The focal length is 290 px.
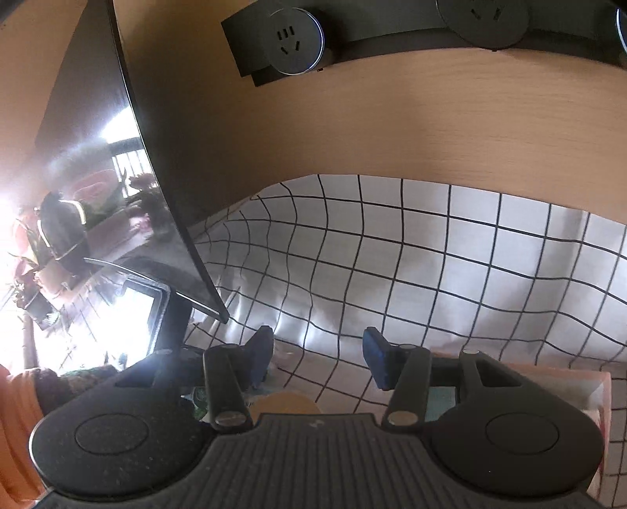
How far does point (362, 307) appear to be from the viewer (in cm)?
31.1

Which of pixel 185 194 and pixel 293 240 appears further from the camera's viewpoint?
pixel 185 194

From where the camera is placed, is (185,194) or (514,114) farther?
(185,194)

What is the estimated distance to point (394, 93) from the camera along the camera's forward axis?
207 millimetres

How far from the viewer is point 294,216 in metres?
0.360

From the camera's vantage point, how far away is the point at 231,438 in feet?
0.163

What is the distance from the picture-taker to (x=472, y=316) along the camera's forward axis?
0.260 m

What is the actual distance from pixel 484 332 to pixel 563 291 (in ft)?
0.310

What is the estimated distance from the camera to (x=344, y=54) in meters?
0.198

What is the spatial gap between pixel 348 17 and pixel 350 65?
0.155 ft

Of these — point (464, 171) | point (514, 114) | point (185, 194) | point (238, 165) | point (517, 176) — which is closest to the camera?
point (514, 114)

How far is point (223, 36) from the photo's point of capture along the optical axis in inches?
9.09

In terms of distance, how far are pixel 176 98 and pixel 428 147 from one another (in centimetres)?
33.3

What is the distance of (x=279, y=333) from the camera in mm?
370

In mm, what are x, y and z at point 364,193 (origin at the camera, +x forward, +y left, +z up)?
(289, -46, 73)

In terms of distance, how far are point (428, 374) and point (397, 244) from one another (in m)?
0.229

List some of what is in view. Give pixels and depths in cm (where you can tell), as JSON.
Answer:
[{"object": "checked cloth", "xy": [431, 274], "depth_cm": 27.8}, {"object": "round tan lid", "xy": [284, 403], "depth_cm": 21.4}, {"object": "monitor", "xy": [129, 196]}]

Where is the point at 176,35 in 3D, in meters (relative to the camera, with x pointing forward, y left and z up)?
(0.251, 0.178, 0.288)
